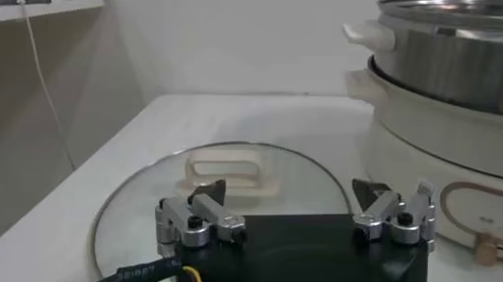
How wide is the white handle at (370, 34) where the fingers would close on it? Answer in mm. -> About 48 millimetres
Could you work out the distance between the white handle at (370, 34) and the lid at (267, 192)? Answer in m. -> About 0.201 metres
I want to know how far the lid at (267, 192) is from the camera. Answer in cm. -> About 34.8 centimetres
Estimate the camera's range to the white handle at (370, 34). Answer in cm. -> About 32.5 centimetres
